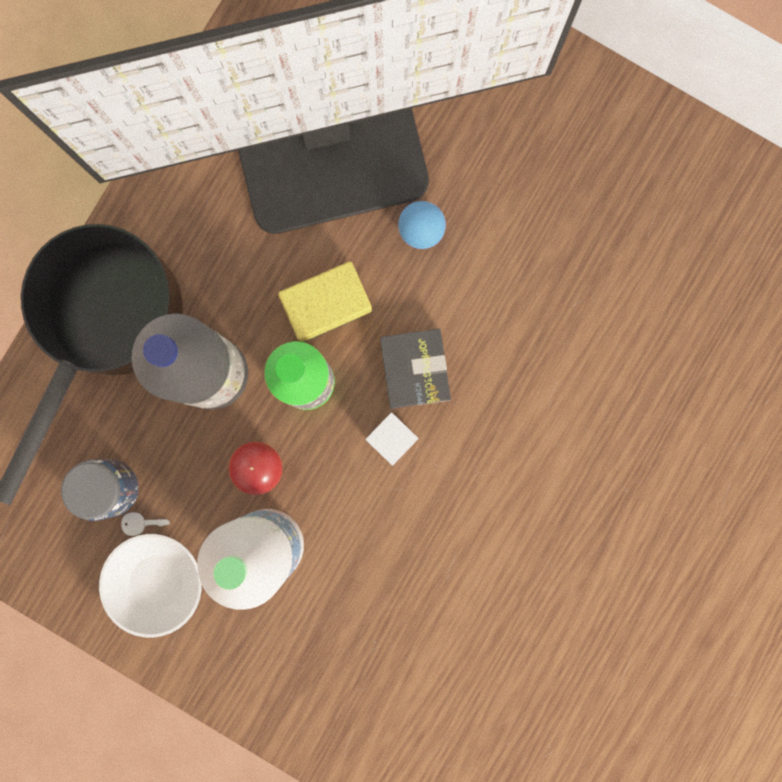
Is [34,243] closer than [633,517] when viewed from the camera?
No

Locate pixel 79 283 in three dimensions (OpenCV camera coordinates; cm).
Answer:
(-38.1, -13.2, 135.3)

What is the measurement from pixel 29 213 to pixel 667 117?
56.38 inches

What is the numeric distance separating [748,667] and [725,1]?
5.044 feet

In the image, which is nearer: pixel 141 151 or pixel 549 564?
pixel 141 151

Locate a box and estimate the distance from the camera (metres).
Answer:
[415, 368], 1.324 metres

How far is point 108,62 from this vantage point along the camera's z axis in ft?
3.054

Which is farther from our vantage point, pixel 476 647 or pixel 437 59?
pixel 476 647

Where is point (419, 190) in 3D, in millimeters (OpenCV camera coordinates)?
(35, -245, 1353)

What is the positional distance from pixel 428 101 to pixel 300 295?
270mm

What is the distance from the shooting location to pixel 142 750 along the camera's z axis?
7.328 feet

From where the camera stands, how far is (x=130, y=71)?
958 mm

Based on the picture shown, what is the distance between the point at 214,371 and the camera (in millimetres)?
1117

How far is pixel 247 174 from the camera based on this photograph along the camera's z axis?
135.4 cm

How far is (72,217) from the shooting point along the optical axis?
2293 millimetres

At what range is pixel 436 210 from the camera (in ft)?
4.314

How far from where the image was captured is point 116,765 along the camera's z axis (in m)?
2.232

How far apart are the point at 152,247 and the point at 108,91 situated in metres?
0.384

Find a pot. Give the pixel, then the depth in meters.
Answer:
(87, 317), 1.351 meters
